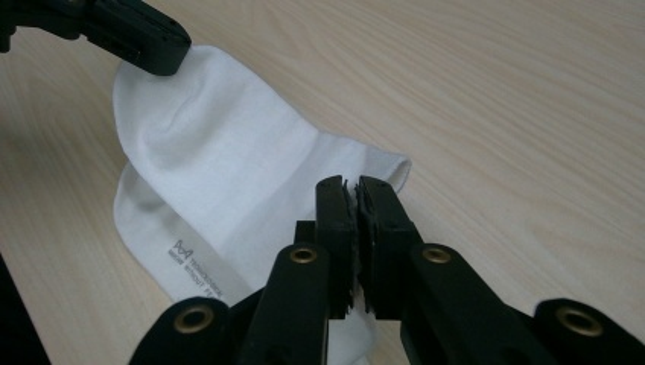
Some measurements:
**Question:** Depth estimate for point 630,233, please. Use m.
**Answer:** 0.186 m

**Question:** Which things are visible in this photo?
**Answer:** A soft fabric item resembling a sock, a pair of gripper jaws and part of another mechanical device are visible.

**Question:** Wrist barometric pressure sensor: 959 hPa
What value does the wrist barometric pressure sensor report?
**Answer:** The wrist barometric pressure sensor reports 959 hPa.

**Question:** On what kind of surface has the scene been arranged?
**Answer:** The scene is arranged on a flat, light surface with a wood-grain pattern.

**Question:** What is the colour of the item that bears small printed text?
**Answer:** The item bearing small printed text is white.

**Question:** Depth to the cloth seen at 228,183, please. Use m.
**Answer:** 0.169 m

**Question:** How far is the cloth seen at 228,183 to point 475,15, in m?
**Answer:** 0.241 m

